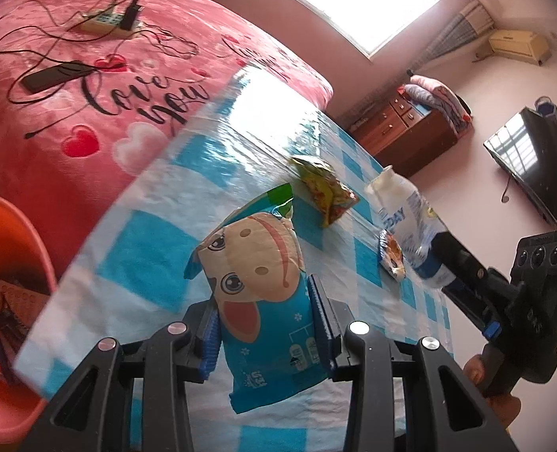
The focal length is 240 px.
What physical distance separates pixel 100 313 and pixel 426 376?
0.481 feet

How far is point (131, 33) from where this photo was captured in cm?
37.5

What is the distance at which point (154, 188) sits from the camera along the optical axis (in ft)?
0.54

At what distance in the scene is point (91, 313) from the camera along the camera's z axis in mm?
96

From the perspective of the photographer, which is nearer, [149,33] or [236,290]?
[236,290]

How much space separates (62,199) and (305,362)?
0.27m

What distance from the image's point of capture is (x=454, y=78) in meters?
1.67

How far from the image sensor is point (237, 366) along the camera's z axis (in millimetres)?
90

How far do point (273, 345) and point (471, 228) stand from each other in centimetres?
123.5

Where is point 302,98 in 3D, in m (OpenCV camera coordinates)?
(0.056, -0.284, 0.487)

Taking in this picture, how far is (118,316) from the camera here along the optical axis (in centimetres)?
10.4

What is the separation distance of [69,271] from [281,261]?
0.12 metres

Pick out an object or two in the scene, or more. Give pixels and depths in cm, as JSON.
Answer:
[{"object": "pink bedspread", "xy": [114, 97], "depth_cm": 28.0}]

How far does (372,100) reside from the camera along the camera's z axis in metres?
2.20

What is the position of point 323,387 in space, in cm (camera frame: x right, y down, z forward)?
(3.7, 12.9, 16.1)

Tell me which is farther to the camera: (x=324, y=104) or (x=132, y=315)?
(x=324, y=104)

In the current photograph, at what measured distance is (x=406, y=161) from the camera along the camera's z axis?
1534 millimetres

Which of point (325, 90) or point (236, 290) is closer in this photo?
point (236, 290)
